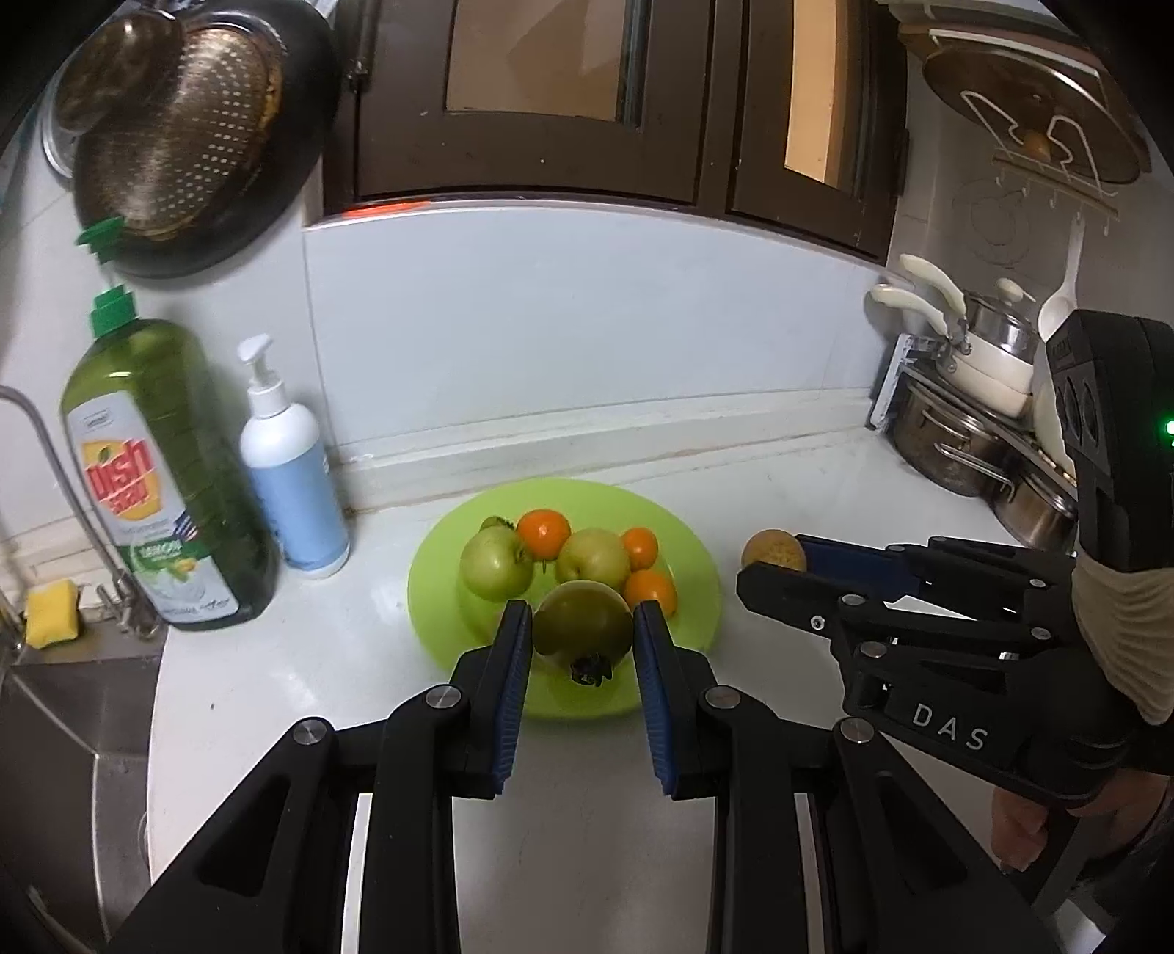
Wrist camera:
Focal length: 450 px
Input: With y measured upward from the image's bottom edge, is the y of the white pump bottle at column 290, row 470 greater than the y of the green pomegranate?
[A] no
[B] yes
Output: B
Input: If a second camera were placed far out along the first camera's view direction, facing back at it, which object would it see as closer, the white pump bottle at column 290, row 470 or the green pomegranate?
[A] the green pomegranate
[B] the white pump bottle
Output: B
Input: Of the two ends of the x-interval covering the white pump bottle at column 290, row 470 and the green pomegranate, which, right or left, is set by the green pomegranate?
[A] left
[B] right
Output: B
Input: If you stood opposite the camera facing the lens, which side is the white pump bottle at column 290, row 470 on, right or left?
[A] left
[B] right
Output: B
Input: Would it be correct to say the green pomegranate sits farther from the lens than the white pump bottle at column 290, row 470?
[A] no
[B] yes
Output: A
